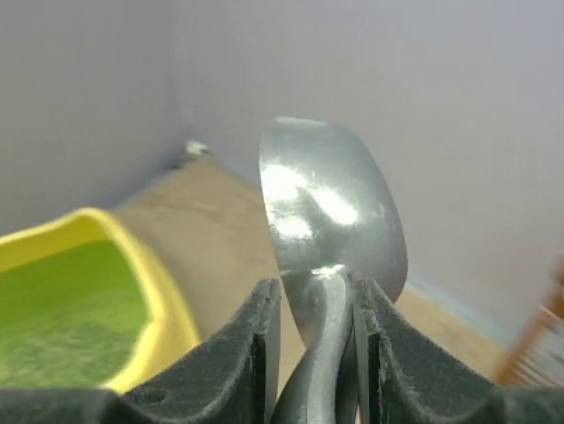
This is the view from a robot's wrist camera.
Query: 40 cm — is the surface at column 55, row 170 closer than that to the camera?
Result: No
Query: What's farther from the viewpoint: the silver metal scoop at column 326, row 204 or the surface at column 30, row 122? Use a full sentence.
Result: In this photo, of the silver metal scoop at column 326, row 204 and the surface at column 30, row 122, the more distant one is the surface at column 30, row 122.
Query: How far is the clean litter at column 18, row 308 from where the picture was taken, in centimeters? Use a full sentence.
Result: The range from the camera to the clean litter at column 18, row 308 is 69.1 cm.
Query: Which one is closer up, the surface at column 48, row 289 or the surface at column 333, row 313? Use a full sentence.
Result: In the depth comparison of the surface at column 48, row 289 and the surface at column 333, row 313, the closer one is the surface at column 333, row 313.
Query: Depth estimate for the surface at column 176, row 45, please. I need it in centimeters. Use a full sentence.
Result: The surface at column 176, row 45 is at a depth of 84.5 cm.
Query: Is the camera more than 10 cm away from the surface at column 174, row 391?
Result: No
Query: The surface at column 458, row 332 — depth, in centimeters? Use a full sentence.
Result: The surface at column 458, row 332 is at a depth of 69.2 cm.
